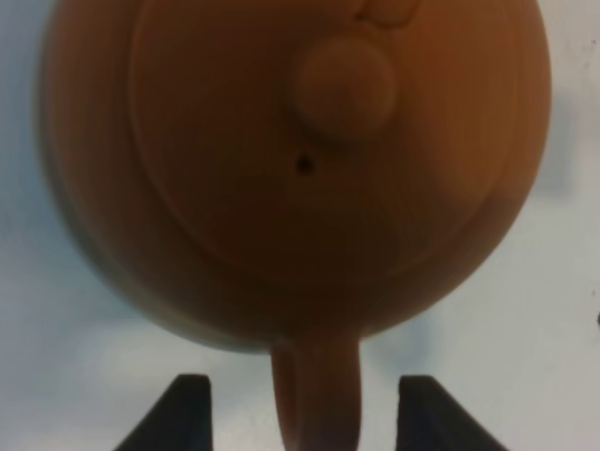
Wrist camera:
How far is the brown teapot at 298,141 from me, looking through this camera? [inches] About 3.7 in.
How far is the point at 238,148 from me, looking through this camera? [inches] About 3.7 in.
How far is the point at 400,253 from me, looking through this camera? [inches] About 4.0 in.
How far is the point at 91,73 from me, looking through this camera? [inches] About 4.1 in.
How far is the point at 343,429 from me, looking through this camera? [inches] About 4.5 in.
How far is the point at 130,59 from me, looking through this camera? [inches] About 3.8 in.
